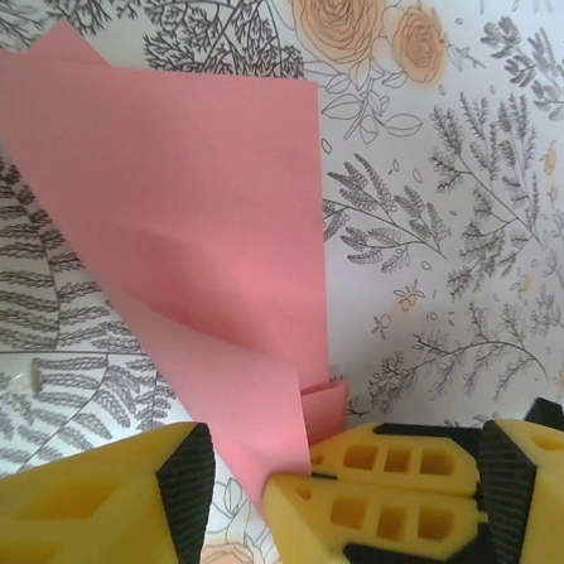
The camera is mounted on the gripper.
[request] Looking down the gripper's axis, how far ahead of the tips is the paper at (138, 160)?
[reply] Roughly 0.048 meters ahead of the tips.
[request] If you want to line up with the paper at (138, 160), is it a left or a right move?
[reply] Left, as far as I can tell.
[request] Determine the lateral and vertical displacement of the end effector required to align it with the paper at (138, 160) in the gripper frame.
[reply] It's 0.050 meters to the left and 0.042 meters up in the gripper's frame.
